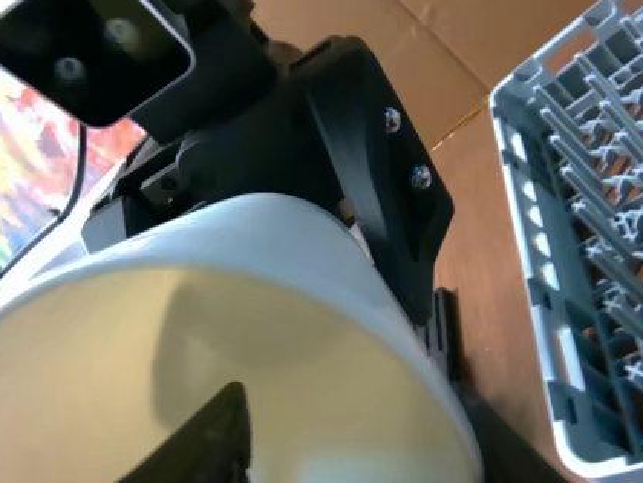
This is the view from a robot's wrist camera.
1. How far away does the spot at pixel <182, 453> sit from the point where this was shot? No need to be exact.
around 67 mm
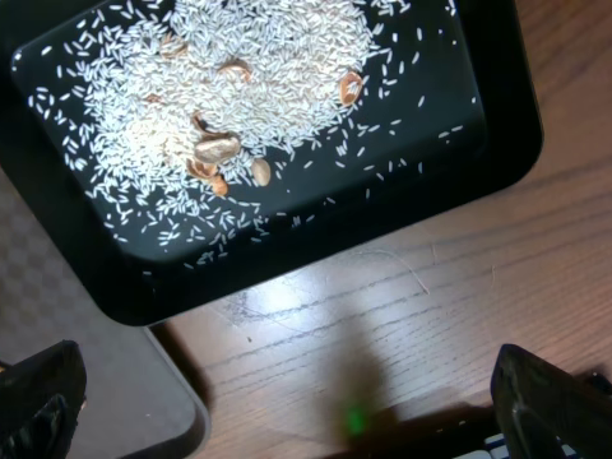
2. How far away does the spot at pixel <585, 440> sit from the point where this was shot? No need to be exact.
around 70 mm
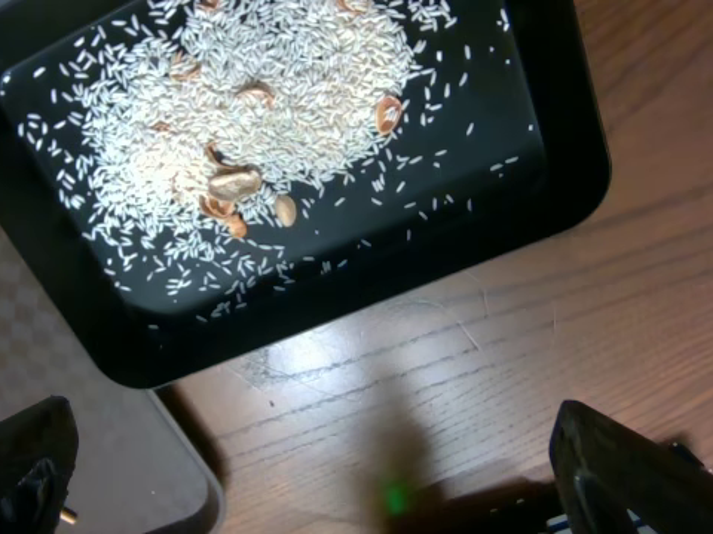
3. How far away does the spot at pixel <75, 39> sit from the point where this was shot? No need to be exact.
around 222 mm
